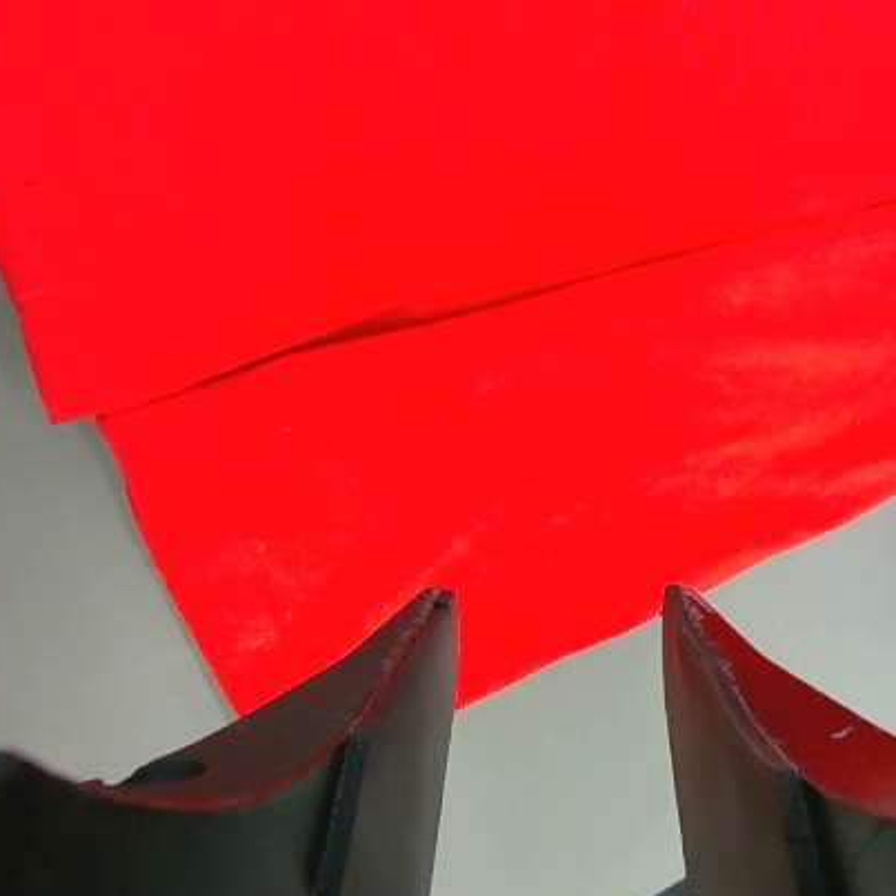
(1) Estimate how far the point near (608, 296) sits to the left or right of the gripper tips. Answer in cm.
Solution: 1.4 centimetres right
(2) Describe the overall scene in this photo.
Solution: A bright red piece of what looks like folded fabric lies on a plain grey surface, with one layer overlapping another. Two dark gripper fingers reach in from the bottom of the view, with red reflected on them.
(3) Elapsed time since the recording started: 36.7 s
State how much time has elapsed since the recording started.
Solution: 36.7 seconds
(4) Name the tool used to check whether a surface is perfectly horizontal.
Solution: A spirit level
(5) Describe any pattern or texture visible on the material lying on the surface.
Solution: It is a plain solid colour with no printed pattern, apart from some faint lighter creases and patches.
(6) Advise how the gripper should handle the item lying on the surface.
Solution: Pinch it gently by an edge or corner and lift slowly so that the folded layers stay together.
